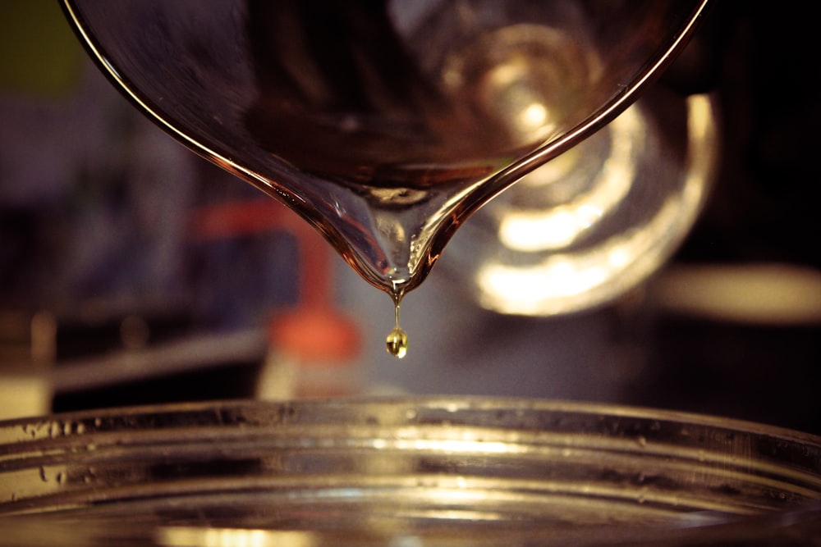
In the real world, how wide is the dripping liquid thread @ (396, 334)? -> I'd say 0.4 centimeters.
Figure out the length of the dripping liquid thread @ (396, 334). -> Roughly 1.2 centimeters.
